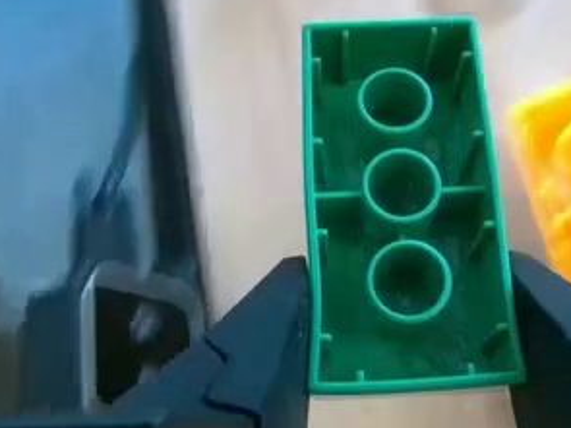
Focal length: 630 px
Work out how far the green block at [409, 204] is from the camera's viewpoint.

10.8 cm

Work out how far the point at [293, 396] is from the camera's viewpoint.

8.6 cm

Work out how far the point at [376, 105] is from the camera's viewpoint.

11.2 cm

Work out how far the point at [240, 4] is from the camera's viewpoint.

25.9 cm

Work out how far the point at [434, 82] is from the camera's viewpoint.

11.6 cm

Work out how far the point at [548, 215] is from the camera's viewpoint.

14.7 cm

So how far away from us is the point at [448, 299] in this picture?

9.4 cm

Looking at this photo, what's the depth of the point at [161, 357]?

18.7 cm

